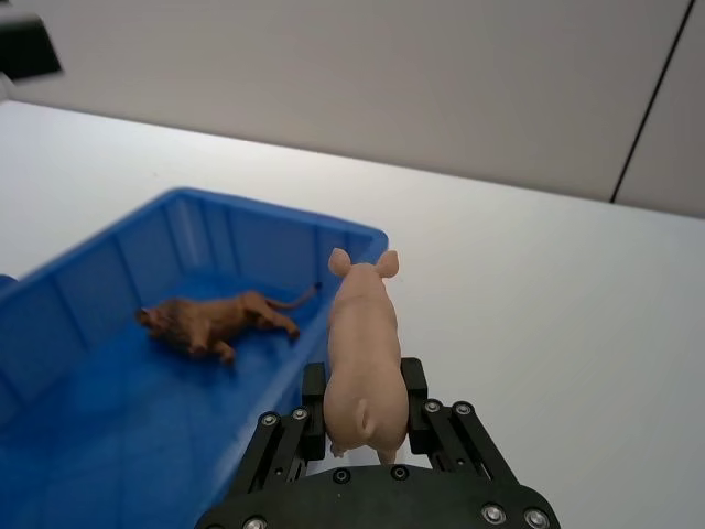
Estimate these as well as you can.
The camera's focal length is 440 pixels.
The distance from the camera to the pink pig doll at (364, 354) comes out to 15.8 cm.
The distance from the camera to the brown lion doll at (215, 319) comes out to 28.8 cm.
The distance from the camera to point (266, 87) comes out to 55.4 cm.
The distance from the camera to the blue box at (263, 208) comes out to 30.8 cm.
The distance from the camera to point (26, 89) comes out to 70.4 cm.
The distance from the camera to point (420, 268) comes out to 38.1 cm.
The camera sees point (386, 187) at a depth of 49.4 cm.
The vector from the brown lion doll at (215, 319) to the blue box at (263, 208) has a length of 8.3 cm.
